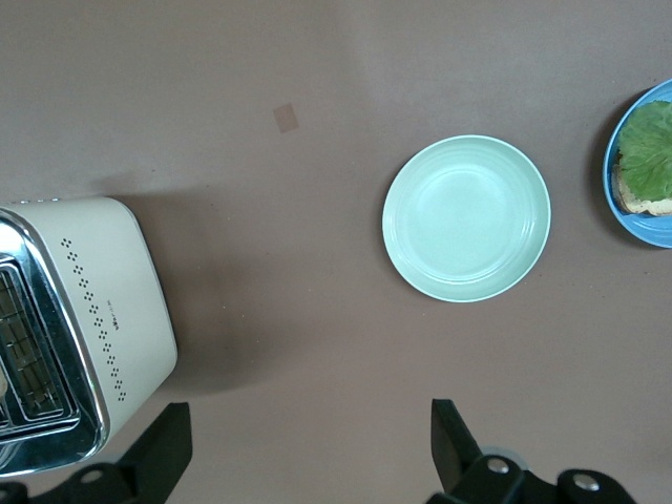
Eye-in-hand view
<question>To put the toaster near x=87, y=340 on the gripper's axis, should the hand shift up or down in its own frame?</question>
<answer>down</answer>
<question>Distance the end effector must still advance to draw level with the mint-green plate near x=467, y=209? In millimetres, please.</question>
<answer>341 millimetres</answer>
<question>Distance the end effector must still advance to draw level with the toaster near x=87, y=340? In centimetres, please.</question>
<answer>20.1 centimetres</answer>
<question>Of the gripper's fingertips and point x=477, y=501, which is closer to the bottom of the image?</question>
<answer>point x=477, y=501</answer>
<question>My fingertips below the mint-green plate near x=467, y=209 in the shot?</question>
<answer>yes</answer>
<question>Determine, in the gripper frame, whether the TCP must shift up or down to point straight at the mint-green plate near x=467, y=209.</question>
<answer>up</answer>
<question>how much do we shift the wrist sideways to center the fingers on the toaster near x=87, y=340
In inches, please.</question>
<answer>left by 8.6 inches</answer>
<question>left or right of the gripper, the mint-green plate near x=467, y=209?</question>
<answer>right</answer>
